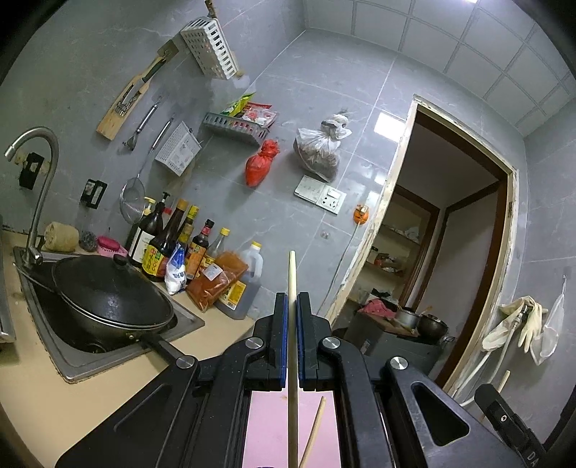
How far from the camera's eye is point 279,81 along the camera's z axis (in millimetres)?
849

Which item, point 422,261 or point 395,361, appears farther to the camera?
point 422,261

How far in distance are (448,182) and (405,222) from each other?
0.627m

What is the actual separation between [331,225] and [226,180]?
0.431 m

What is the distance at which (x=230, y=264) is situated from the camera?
667 mm

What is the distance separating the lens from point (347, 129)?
2.346 ft

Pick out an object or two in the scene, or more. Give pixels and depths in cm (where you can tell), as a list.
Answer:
- upright chopstick (292, 324)
- pink mat (266, 428): 24.7 cm

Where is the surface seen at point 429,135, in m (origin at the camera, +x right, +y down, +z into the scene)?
(0.991, -0.763, 1.195)

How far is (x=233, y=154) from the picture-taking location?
2.682ft

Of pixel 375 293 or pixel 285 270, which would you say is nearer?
pixel 285 270

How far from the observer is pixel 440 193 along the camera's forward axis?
1.711 m

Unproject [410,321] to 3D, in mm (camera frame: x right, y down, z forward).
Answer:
(810, 522, 1244)

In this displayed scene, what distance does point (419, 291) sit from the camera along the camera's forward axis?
1.701 metres

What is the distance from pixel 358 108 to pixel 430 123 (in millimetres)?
439

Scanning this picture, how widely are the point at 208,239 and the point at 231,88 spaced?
2.165 ft

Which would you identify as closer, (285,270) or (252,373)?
(252,373)

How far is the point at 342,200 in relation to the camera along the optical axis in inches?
29.65

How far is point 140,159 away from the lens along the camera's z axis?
0.557m
